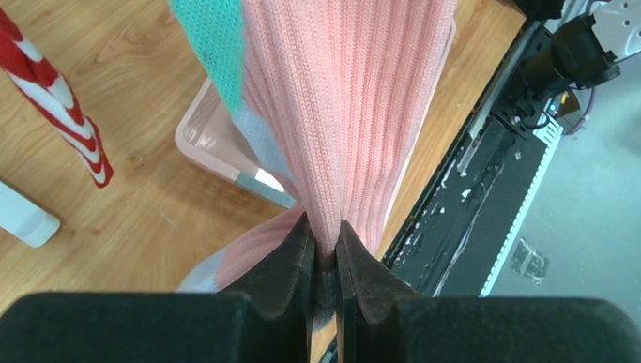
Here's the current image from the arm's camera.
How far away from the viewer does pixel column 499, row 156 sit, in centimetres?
55.4 centimetres.
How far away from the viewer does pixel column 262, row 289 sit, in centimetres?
8.1 centimetres.
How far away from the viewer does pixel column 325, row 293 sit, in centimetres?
11.3 centimetres.
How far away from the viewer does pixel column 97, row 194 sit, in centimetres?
39.4 centimetres.
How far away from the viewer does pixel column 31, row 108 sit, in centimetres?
39.1 centimetres.
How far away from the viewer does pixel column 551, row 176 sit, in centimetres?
57.6 centimetres.
